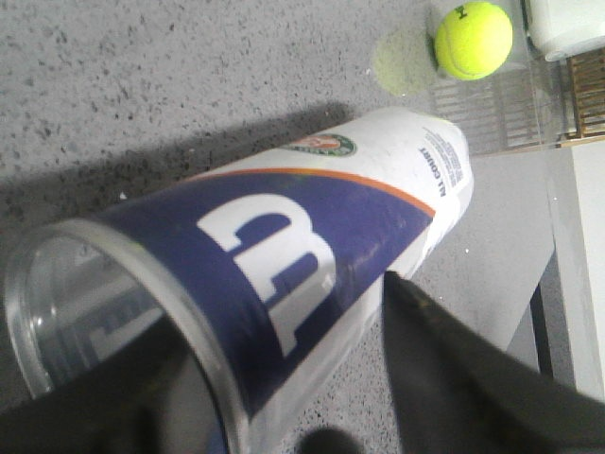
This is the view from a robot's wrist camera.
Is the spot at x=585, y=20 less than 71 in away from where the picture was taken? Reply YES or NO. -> YES.
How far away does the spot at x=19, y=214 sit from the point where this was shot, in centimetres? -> Somewhere near 12.5 cm.
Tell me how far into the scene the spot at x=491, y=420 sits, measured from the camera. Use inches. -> About 2.8 in from the camera.
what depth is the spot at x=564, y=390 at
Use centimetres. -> The depth is 7.0 cm.
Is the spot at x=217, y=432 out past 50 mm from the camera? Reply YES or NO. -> YES.
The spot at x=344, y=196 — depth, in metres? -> Roughly 0.135 m from the viewpoint.
